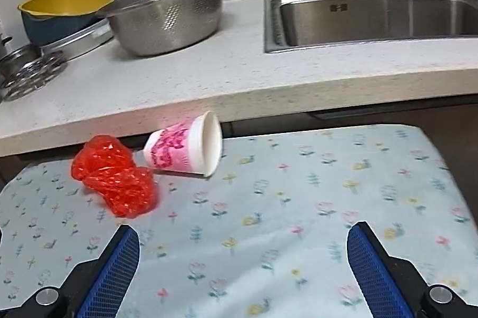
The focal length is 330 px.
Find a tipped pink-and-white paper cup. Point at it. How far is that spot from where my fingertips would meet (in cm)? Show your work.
Where the fingertips would meet: at (246, 235), depth ≈ 12.9 cm
Tipped pink-and-white paper cup: at (185, 147), depth ≈ 37.3 cm
Ahead = object depth - fingertip depth = 37.3 - 12.9 = 24.4 cm
Right of the fingertips ≈ -6.9 cm
Down from the fingertips ≈ -3.4 cm
Distance = √(ahead² + right² + down²) = √(24.4² + (-6.9)² + (-3.4)²) = 25.6 cm
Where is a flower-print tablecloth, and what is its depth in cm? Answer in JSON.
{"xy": [268, 266], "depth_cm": 27.0}
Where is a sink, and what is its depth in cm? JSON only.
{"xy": [394, 19], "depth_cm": 76.1}
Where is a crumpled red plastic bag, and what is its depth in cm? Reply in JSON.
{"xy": [116, 179], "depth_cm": 34.2}
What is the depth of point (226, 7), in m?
0.810
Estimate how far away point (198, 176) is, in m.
0.389
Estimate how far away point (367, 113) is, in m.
0.403
